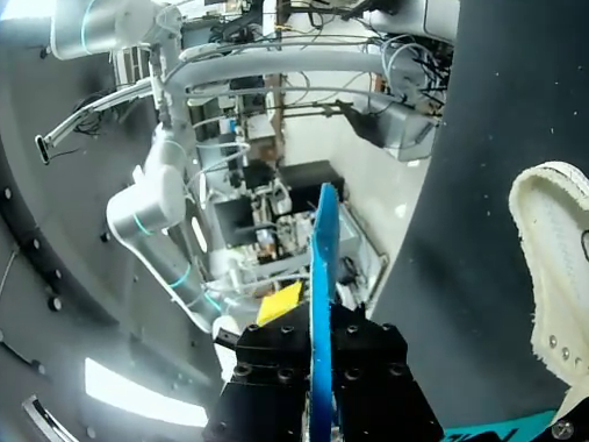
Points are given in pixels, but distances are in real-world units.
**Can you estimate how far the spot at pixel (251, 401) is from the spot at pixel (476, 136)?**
My estimate is 0.29 m.

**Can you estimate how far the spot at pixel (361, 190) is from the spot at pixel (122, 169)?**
My estimate is 3.92 m.

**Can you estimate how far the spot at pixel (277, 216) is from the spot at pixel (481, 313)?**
My estimate is 2.13 m.

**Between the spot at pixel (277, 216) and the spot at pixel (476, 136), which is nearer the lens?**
the spot at pixel (476, 136)

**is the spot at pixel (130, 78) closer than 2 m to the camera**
no

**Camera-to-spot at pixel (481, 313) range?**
Approximately 0.23 m.

